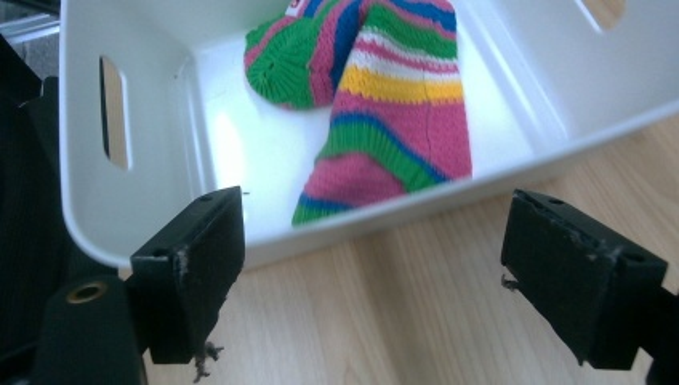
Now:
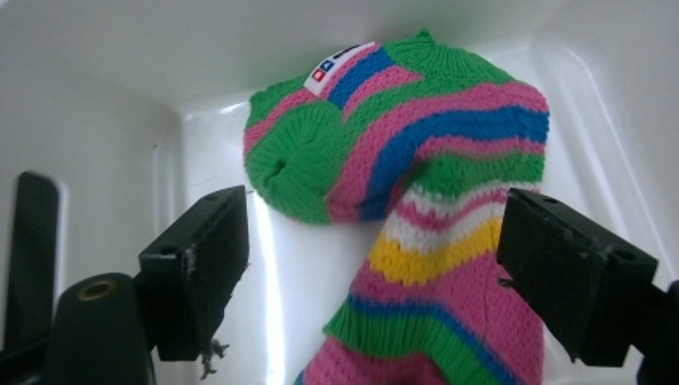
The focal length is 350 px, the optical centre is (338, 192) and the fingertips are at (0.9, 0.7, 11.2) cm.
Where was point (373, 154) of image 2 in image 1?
[335, 22]
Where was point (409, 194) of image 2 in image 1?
[360, 35]
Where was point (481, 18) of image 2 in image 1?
out of view
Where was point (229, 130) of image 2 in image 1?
[232, 60]
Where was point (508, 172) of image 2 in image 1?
[429, 44]
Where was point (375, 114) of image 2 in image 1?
[334, 3]
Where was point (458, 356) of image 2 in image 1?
[412, 171]
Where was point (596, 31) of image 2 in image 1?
out of view
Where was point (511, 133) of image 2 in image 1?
[426, 14]
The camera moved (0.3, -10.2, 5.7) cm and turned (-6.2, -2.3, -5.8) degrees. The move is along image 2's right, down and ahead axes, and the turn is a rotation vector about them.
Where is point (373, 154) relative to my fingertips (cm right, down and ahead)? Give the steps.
In image 1: (335, 22)
Lens distortion: small
Without the rotation = (335, 22) rotated by (6.2, 2.3, 5.8) degrees = (370, -27)
Parallax in y = -27 - 154 = -181 px
Pixels from centre = -27 - 192 = -219 px
Depth = (focal length * move down - pixels from centre * move ahead) / parallax = (350 * (-10.2) - (-219) * 5.7) / (-181) = (-3570 - (-1248.3)) / (-181) = -2321.7 / (-181) = 12.8 cm
Right of the camera = (x - centre x) * depth / focal length = (373 - 338) * 12.8 / 350 = 1.3 cm
Down from the camera = (y - centre y) * depth / focal length = (154 - 192) * 12.8 / 350 = -1.4 cm
Offset = (right, down, depth) - fingertips = (1.3, -1.4, 12.8) - (0.9, 0.7, 11.2) = (0.4, -2.1, 1.6) cm
Is that point where the fingertips would close? no
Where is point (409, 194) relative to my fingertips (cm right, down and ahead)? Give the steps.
In image 1: (360, 35)
Lens distortion: small
Without the rotation = (360, 35) rotated by (6.2, 2.3, 5.8) degrees = (395, -10)
Parallax in y = -10 - 194 = -204 px
Pixels from centre = -10 - 192 = -202 px
Depth = (focal length * move down - pixels from centre * move ahead) / parallax = (350 * (-10.2) - (-202) * 5.7) / (-204) = (-3570 - (-1151.4)) / (-204) = -2418.6 / (-204) = 11.9 cm
Right of the camera = (x - centre x) * depth / focal length = (409 - 338) * 11.9 / 350 = 2.4 cm
Down from the camera = (y - centre y) * depth / focal length = (194 - 192) * 11.9 / 350 = 0.1 cm
Offset = (right, down, depth) - fingertips = (2.4, 0.1, 11.9) - (0.9, 0.7, 11.2) = (1.5, -0.6, 0.7) cm
Is that point where the fingertips would close? maybe
